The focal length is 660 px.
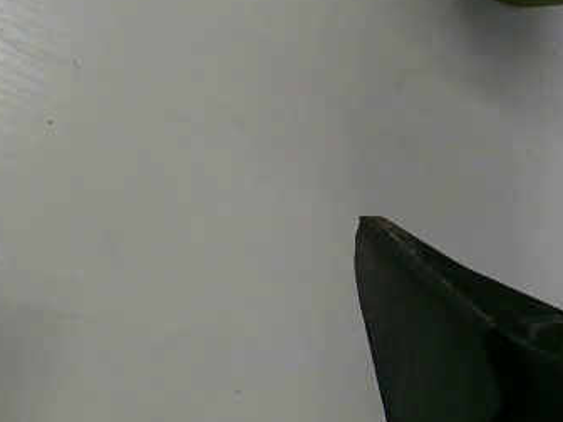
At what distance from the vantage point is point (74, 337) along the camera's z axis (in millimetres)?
292

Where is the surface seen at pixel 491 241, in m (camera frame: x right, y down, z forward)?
(0.175, 0.025, 0.585)

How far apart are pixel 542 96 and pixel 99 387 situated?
1.654 ft

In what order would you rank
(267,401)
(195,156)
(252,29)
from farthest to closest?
(267,401), (252,29), (195,156)

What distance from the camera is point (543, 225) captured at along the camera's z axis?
25.94 inches

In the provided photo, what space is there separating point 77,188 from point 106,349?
77 mm

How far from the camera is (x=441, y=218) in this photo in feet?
1.708

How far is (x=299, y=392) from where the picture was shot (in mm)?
413

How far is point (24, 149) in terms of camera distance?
265mm

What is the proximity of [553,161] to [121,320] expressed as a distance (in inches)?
19.75

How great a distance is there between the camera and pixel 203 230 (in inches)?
13.51

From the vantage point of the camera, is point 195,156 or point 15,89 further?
point 195,156

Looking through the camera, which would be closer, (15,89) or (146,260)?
(15,89)

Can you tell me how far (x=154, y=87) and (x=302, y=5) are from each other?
0.120 m

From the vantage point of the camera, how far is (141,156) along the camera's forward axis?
31.0 centimetres

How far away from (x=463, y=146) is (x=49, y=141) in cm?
35.8

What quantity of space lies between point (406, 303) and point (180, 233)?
0.226 metres

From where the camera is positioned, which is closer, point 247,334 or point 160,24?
point 160,24

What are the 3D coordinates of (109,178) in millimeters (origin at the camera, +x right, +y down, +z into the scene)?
(-79, -15, 298)

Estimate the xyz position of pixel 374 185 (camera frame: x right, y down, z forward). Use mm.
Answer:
(61, -18, 453)

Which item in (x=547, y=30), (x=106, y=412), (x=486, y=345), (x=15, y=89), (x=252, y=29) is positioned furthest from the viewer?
(x=547, y=30)

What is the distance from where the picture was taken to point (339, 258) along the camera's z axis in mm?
431

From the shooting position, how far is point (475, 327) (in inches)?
3.59
